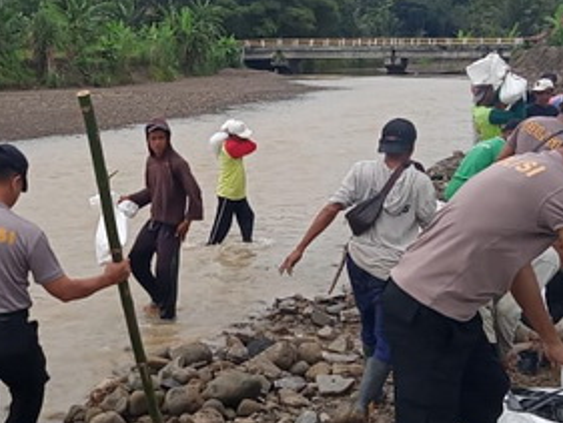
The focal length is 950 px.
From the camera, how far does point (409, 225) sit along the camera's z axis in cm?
485

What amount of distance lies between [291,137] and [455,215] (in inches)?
835

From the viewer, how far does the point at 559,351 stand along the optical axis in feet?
10.8

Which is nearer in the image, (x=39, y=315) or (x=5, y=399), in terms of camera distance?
(x=5, y=399)

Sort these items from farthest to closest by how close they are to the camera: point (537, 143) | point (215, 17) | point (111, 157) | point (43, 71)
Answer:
point (215, 17) > point (43, 71) > point (111, 157) > point (537, 143)

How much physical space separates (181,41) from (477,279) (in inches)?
1695

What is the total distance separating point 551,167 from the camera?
9.85 feet

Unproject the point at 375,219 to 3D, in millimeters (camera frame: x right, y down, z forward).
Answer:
(462, 41, 4861)

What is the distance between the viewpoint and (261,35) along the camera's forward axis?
59.9 m

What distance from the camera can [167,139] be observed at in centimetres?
700

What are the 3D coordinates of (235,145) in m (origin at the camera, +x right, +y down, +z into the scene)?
(-0.44, -0.61, 8.84)

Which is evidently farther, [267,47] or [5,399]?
[267,47]

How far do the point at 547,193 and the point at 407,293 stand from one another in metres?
0.52

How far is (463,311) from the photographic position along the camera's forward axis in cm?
302

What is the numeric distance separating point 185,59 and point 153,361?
40.3 m

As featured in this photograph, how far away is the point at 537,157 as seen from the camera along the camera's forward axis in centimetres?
307

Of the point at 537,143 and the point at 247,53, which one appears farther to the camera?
the point at 247,53

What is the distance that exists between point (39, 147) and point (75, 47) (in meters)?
16.2

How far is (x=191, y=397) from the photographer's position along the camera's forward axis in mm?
5187

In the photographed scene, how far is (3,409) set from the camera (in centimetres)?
586

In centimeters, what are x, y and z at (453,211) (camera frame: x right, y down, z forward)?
(52, 0, 303)

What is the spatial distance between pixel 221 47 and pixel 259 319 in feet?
140

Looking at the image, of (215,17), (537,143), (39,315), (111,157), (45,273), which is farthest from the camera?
(215,17)
